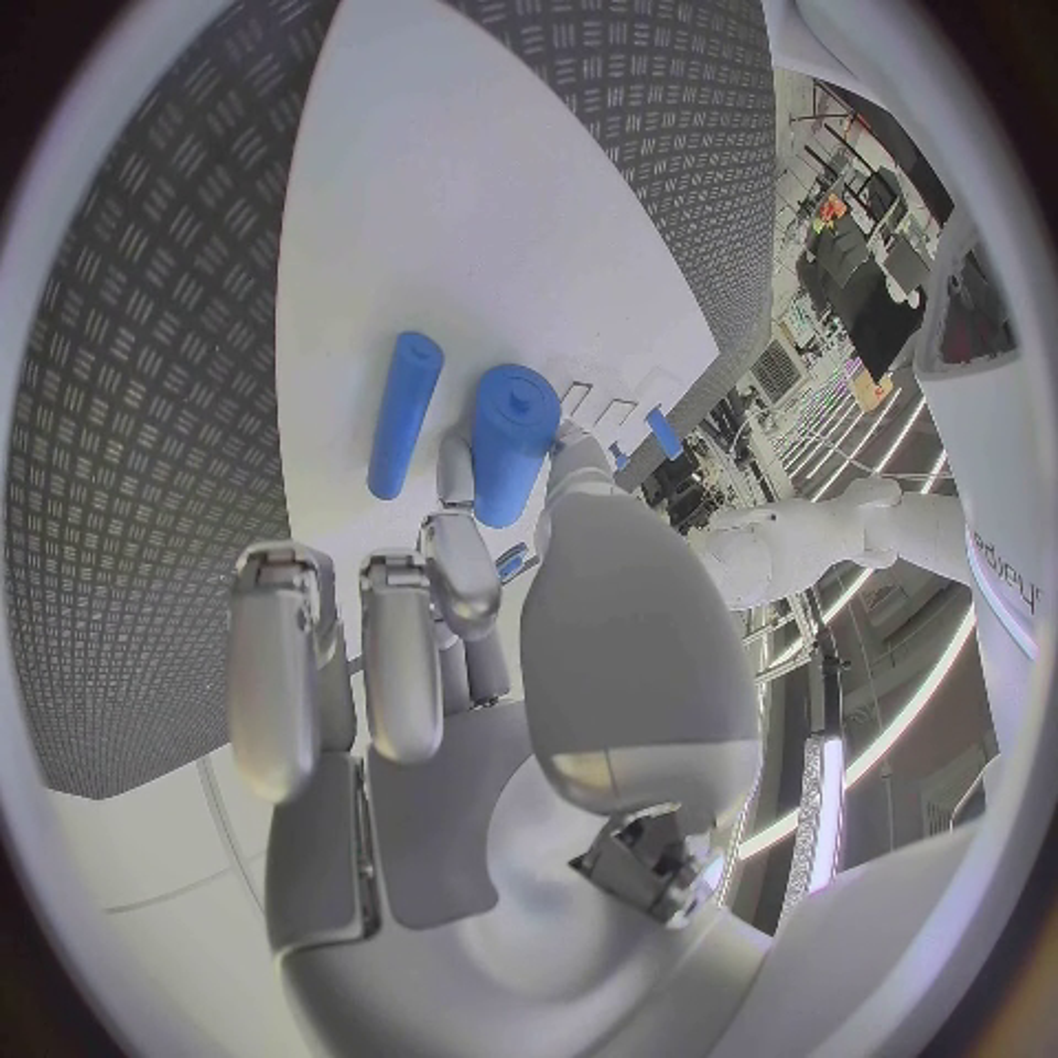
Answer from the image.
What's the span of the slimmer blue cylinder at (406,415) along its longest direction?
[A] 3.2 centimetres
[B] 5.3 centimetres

B

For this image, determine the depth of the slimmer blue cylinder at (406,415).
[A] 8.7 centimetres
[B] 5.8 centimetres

A

